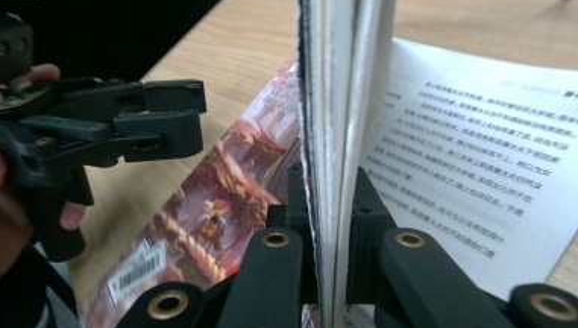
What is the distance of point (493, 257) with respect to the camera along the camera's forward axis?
0.123m

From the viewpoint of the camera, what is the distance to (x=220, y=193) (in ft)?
0.667

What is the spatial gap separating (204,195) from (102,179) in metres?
0.158

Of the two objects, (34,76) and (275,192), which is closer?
(275,192)

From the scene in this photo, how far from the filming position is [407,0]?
0.765 feet

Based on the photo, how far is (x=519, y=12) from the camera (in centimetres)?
18.0

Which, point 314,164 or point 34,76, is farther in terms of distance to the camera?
point 34,76

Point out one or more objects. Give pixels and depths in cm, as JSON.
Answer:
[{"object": "printed page", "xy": [487, 166], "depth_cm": 14.3}]

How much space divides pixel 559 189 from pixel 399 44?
0.125m

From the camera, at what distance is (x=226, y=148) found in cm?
22.5

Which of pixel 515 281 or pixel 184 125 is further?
pixel 184 125

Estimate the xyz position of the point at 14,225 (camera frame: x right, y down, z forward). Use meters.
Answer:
(-0.177, 0.040, 0.214)

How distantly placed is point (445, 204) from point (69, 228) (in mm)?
229

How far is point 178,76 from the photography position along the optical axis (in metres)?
0.342

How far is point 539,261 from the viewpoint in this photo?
116mm

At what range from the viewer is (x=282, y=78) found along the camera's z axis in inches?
9.51

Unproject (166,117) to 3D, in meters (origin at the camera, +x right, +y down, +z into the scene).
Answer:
(-0.061, -0.023, 0.166)

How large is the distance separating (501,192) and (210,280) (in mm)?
142
